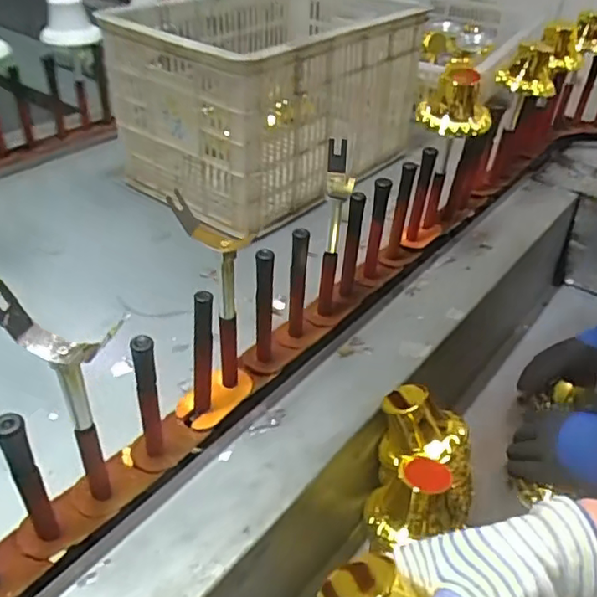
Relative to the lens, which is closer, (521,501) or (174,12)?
(521,501)

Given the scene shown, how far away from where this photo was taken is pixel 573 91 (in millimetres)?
1161

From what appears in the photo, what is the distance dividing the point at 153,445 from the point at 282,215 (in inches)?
18.14

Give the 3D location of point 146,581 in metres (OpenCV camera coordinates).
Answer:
(-0.122, 0.228, 0.482)

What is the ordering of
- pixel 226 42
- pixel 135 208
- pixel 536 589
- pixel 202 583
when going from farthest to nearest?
pixel 226 42, pixel 135 208, pixel 202 583, pixel 536 589

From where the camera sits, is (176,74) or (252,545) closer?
(252,545)

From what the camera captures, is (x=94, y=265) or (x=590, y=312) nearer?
(x=94, y=265)

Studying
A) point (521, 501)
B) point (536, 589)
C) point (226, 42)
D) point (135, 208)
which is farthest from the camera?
point (226, 42)

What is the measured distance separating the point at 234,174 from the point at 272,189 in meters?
0.071

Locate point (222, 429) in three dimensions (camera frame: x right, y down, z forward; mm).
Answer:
(-77, 134, 607)

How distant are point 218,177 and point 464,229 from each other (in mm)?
371

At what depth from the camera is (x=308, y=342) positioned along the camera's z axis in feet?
2.231

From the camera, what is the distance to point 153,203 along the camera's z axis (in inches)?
36.99

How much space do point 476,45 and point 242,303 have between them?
0.970 metres

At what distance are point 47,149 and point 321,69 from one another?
0.531m

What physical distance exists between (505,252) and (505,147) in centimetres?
29.2

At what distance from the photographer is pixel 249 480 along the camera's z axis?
0.561 m

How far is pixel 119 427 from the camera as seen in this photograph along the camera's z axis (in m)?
0.669

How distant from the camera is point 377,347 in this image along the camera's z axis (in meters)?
0.708

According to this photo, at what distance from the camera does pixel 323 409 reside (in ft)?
2.080

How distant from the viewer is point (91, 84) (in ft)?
3.538

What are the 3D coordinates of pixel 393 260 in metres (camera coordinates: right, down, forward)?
(0.128, -0.051, 0.801)

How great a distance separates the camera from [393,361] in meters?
0.697
